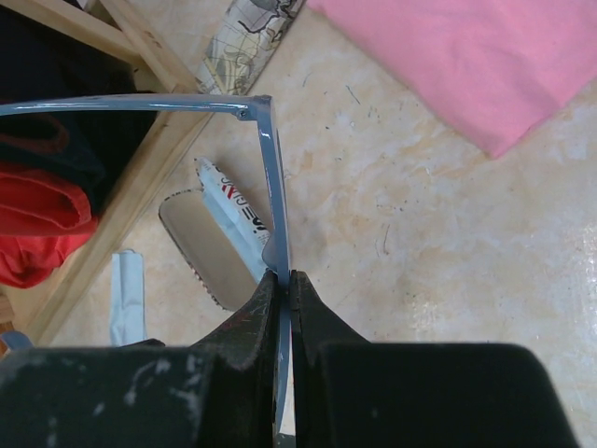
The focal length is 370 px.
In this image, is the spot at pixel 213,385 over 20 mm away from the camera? yes
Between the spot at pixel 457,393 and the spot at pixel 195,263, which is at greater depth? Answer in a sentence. The spot at pixel 195,263 lies farther out.
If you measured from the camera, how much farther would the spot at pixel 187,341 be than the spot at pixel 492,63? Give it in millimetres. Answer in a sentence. The gap is 173 mm.
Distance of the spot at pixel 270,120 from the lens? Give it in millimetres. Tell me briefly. Close to 104 mm.
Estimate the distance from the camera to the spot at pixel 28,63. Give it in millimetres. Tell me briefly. About 325 mm from the camera.
